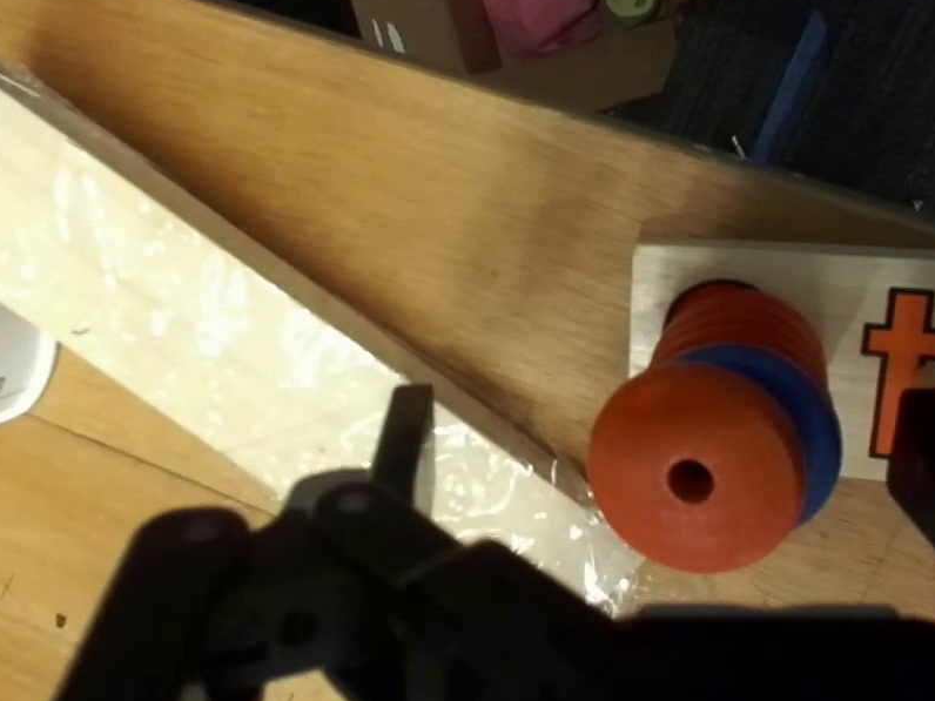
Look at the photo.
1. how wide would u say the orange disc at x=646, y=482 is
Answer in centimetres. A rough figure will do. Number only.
4
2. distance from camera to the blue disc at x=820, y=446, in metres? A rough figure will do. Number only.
0.15
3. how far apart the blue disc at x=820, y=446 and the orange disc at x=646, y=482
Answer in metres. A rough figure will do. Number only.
0.03
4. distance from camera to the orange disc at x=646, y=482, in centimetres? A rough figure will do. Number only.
15
